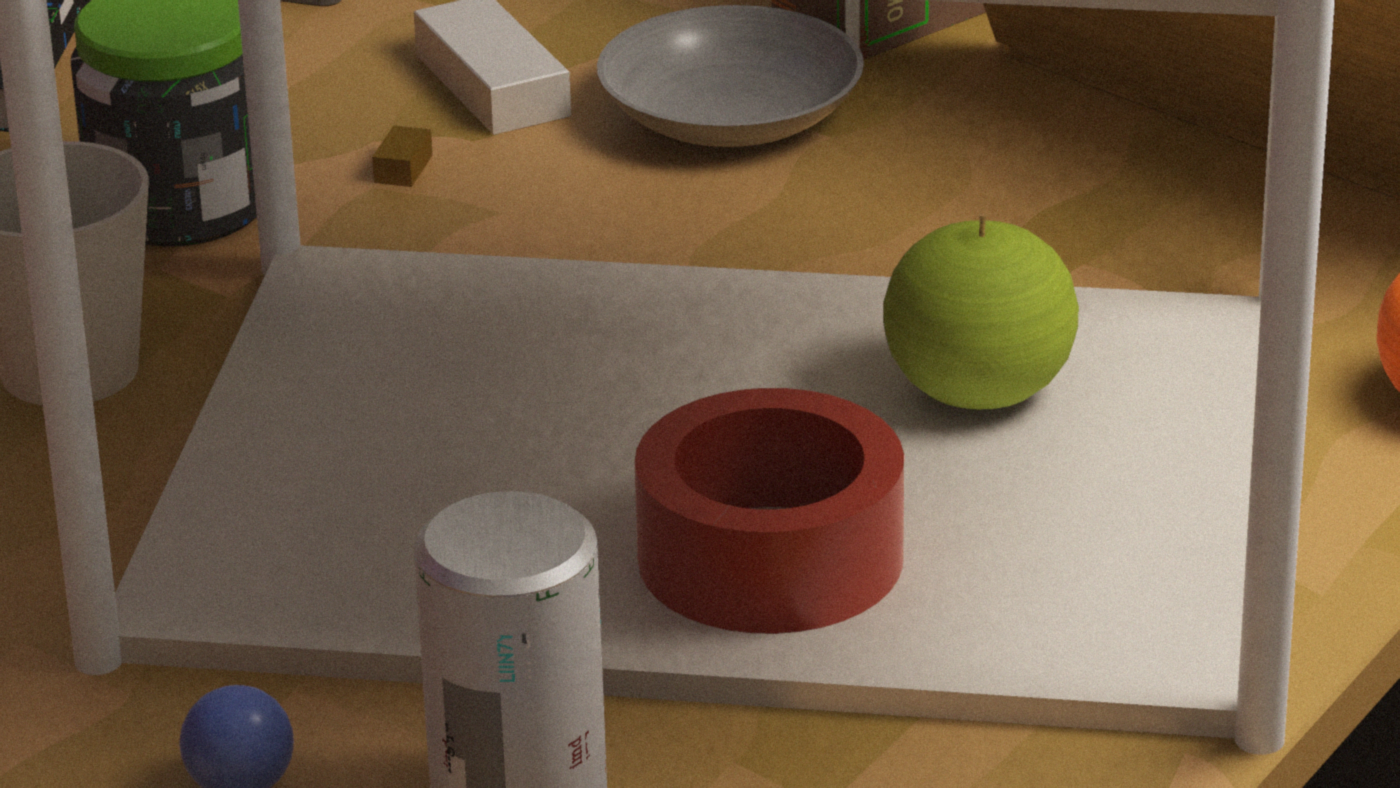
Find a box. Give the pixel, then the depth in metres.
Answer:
(492, 64), 1.998 metres

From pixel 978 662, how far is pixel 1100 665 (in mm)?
47

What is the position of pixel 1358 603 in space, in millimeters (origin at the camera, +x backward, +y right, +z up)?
(-1629, 264, -84)

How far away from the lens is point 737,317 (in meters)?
1.808

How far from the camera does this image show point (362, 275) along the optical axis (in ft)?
6.061

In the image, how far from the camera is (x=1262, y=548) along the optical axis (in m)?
1.497

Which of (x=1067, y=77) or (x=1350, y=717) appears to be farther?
(x=1067, y=77)

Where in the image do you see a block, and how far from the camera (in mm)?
(402, 156), 1942 mm

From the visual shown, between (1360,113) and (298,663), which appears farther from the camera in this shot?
(1360,113)

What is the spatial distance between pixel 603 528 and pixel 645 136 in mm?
369

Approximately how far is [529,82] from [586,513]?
0.371m

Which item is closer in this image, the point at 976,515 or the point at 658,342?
the point at 976,515

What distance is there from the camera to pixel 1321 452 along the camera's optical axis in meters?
1.726

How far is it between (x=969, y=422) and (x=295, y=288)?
1.061 feet

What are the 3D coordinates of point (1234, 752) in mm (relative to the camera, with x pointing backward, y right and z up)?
(-1546, 204, -137)

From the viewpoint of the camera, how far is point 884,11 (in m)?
2.045

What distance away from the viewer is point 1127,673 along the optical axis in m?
1.569

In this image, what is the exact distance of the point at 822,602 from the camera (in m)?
1.594

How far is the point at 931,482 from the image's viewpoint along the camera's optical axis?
1.689 m
